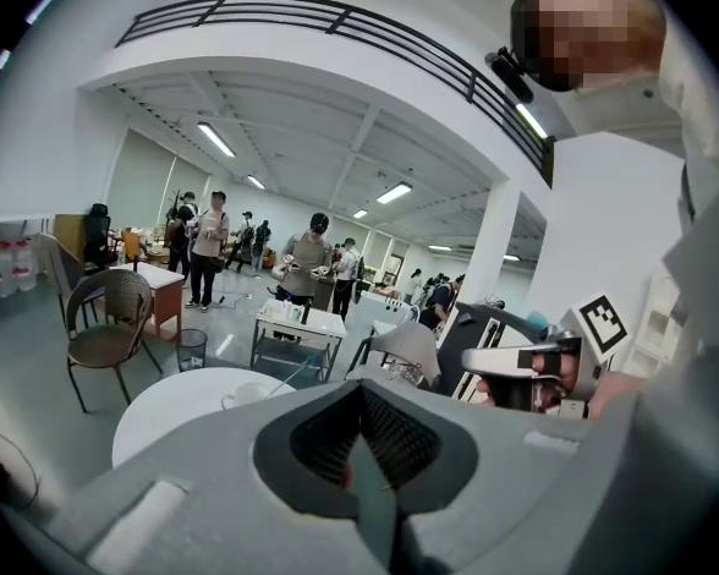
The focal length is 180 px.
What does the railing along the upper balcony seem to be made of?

Black metal

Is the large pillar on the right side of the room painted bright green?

No, it's white

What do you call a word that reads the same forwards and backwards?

A palindrome

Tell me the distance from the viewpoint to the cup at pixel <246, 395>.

About 0.33 m.

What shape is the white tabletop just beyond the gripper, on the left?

The white tabletop is round.

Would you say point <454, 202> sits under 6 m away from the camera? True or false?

True.

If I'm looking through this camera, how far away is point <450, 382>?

About 1.10 m.

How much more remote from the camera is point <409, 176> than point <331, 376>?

About 0.77 m.

